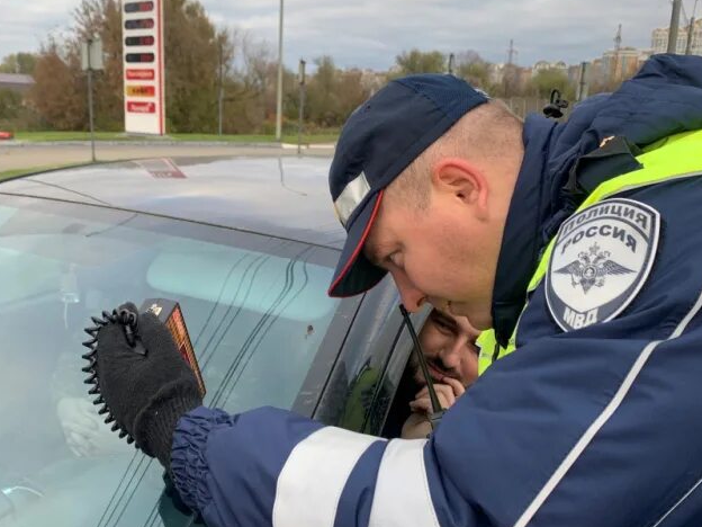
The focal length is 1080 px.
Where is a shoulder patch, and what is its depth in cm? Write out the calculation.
Position in the image: (601, 261)
Opposite edges: (558, 324), (641, 203)
Size in pixels = sqrt((641 - 558)**2 + (324 - 203)**2) = 147 px
Real size ~ 10.8 cm
Distance from the camera = focal length * real size / size in pixels = 1080 * 10.8 / 147 = 79.3 cm
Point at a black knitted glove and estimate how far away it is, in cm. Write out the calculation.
Position in the image: (140, 378)
Opposite edges: (114, 311), (169, 464)
Size in pixels = sqrt((169 - 114)**2 + (464 - 311)**2) = 163 px
Real size ~ 14.4 cm
Distance from the camera = focal length * real size / size in pixels = 1080 * 14.4 / 163 = 95.4 cm
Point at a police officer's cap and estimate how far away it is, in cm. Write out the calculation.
Position in the image: (386, 158)
Opposite edges: (330, 293), (431, 74)
Size in pixels = sqrt((431 - 330)**2 + (293 - 74)**2) = 241 px
Real size ~ 22.1 cm
Distance from the camera = focal length * real size / size in pixels = 1080 * 22.1 / 241 = 99.0 cm
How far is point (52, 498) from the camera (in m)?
1.071
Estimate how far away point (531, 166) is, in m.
0.939
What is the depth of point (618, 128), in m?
0.861
